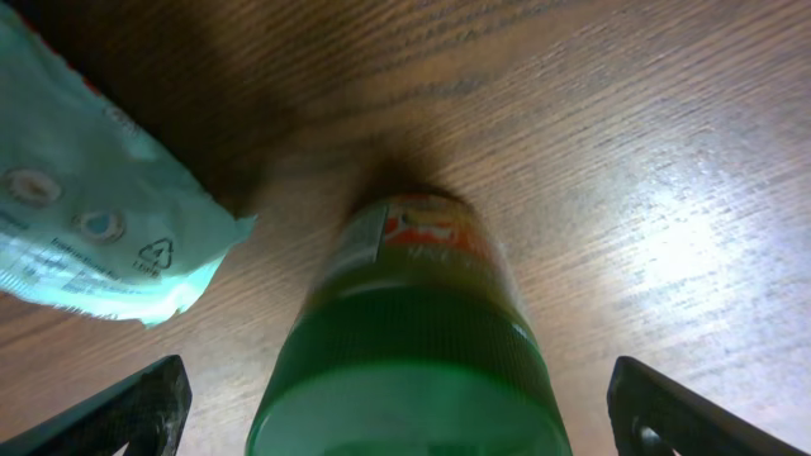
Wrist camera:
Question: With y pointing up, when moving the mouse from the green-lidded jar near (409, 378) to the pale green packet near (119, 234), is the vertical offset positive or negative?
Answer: Positive.

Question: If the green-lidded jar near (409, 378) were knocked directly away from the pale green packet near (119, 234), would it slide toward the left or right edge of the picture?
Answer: Right.

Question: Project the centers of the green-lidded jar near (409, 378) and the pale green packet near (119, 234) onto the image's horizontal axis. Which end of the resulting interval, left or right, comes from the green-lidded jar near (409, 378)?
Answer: Right.

